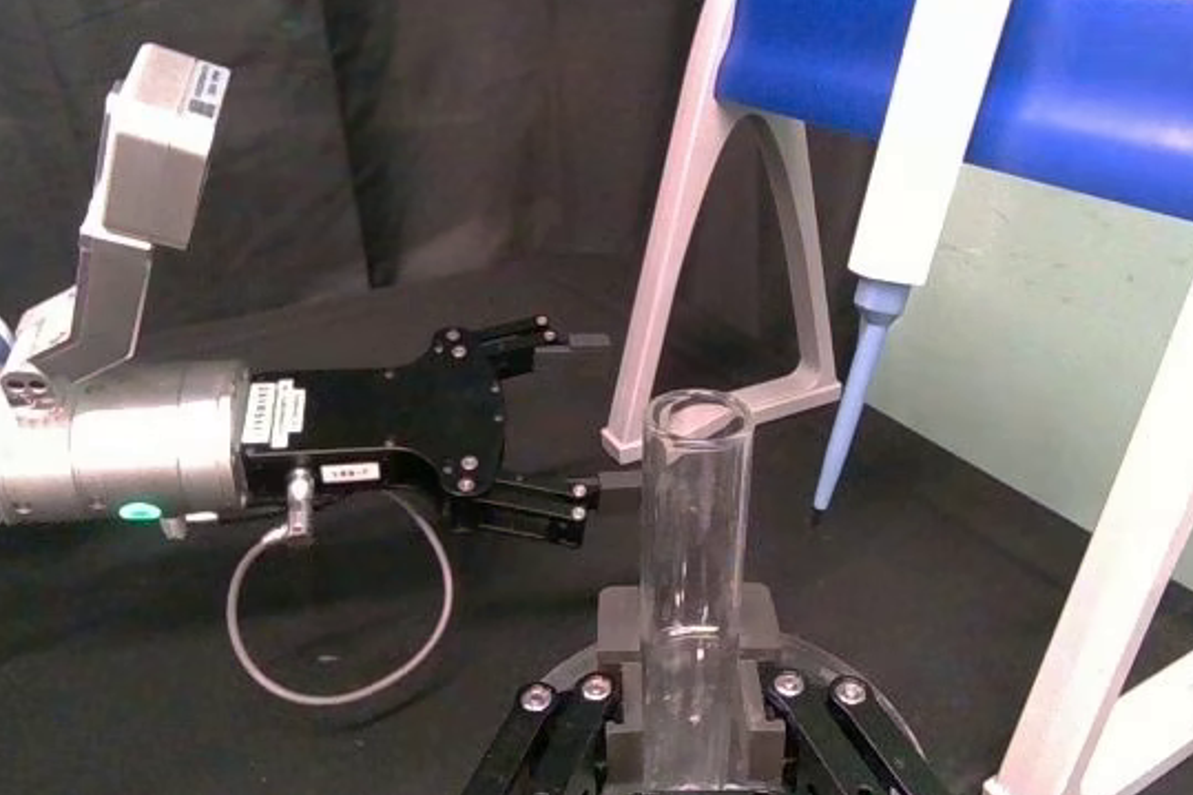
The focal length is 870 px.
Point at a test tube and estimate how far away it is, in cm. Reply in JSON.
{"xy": [691, 415], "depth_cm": 13.2}
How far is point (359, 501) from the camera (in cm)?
48.0
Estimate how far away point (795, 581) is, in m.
0.43
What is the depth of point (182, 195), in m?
0.23
